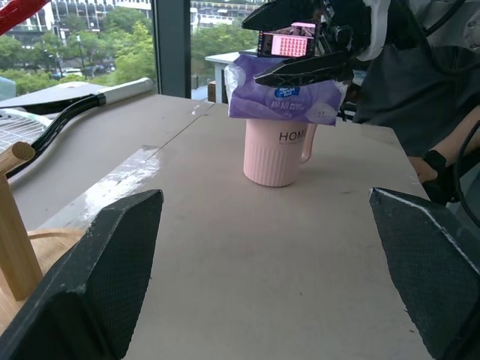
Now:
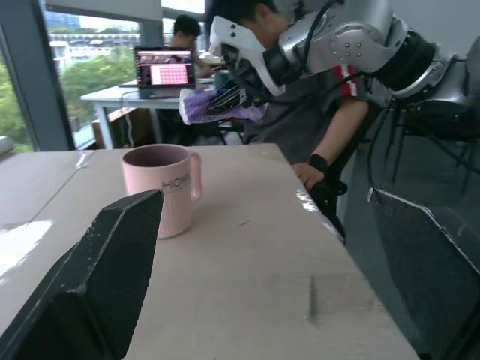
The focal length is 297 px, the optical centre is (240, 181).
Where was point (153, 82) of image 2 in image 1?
[272, 52]
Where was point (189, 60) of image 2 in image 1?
[312, 34]
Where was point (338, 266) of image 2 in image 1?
hidden
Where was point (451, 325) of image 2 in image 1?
on the gripper
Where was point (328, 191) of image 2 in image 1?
[439, 193]
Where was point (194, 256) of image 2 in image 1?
[296, 207]
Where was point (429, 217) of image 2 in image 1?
on the gripper
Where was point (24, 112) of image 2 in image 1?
[157, 64]
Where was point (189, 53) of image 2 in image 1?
[314, 26]
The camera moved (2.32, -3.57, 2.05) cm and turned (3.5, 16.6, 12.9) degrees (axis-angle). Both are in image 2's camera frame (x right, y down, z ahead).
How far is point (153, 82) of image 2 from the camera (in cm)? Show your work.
Match in image 1: (272, 52)
Lens distortion: small
With the camera's turn undone = (272, 52) rotated by (-3.5, -16.6, -12.9) degrees = (158, 76)
Shift in y = 76 - 82 = -6 px, too small to triangulate
Estimated depth ≈ 129.1 cm
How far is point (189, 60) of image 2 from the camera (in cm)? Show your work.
Match in image 1: (312, 34)
Lens distortion: small
With the camera's turn undone = (312, 34) rotated by (-3.5, -16.6, -12.9) degrees = (193, 55)
Shift in y = 55 - 60 = -5 px, too small to triangulate
Estimated depth ≈ 128.8 cm
